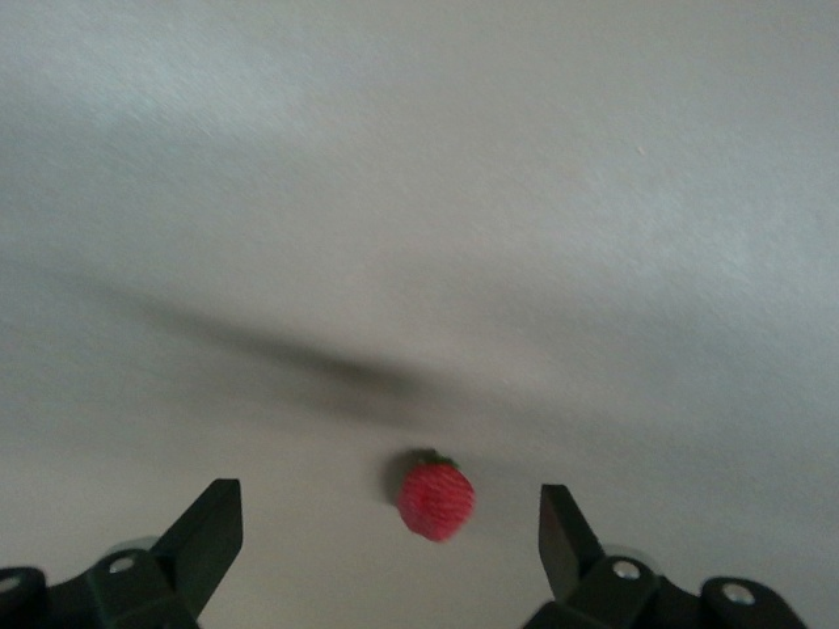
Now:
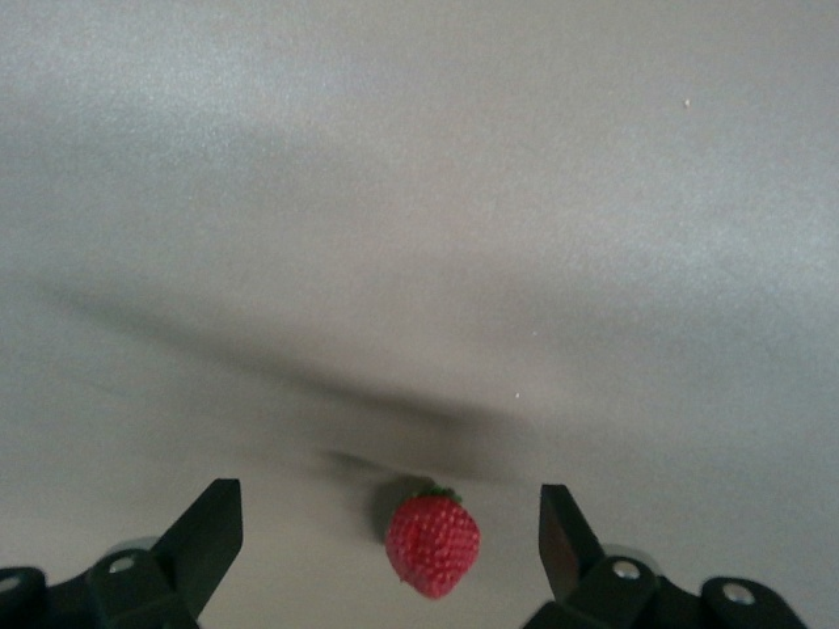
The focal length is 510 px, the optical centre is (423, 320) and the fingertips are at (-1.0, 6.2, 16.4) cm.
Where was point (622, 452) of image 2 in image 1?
[589, 428]
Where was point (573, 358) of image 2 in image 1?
[550, 351]
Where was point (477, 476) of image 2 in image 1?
[472, 448]
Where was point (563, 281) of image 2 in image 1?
[541, 287]
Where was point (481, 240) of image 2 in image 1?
[475, 254]
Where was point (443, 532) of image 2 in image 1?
[446, 490]
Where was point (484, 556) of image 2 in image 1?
[478, 510]
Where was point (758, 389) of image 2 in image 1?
[696, 378]
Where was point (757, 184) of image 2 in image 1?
[695, 215]
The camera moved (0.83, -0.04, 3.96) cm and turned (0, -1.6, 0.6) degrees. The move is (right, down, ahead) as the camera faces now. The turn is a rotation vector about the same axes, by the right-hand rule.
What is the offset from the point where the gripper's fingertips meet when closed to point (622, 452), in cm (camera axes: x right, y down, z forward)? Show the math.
In image 1: (589, 428)
Lens distortion: small
With the camera's turn undone = (589, 428) rotated by (0, 1.6, -0.6) degrees = (606, 427)
Shift in y = 427 − 452 = -25 px
Pixels from centre = 427 − 320 = 107 px
Depth = (focal length × move down − pixels from centre × move ahead) ÷ shift = (510 × (-0.04) − 107 × 3.96) ÷ (-25) = (-20.4 − 423.72) ÷ (-25) = -444.12 ÷ (-25) = 17.8 cm
Right of the camera = (x − centre x) × depth ÷ focal length = (622 − 423) × 17.8 ÷ 510 = 6.9 cm
Down from the camera = (y − centre y) × depth ÷ focal length = (452 − 320) × 17.8 ÷ 510 = 4.6 cm
From the fingertips = (right, down, depth) − fingertips = (6.9, 4.6, 17.8) − (-1.0, 6.2, 16.4) = (7.9, -1.6, 1.4) cm
Is that point where the fingertips would close? no
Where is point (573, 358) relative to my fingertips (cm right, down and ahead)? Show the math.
In image 1: (550, 351)
Lens distortion: small
With the camera's turn undone = (550, 351) rotated by (0, 1.6, -0.6) degrees = (566, 350)
Shift in y = 350 − 358 = -8 px, too small to triangulate
Depth ≈ 17.1 cm
Right of the camera = (x − centre x) × depth ÷ focal length = (573 − 423) × 17.1 ÷ 510 = 5.0 cm
Down from the camera = (y − centre y) × depth ÷ focal length = (358 − 320) × 17.1 ÷ 510 = 1.3 cm
From the fingertips = (right, down, depth) − fingertips = (5.0, 1.3, 17.1) − (-1.0, 6.2, 16.4) = (6.0, -4.9, 0.7) cm
Is that point where the fingertips would close? no
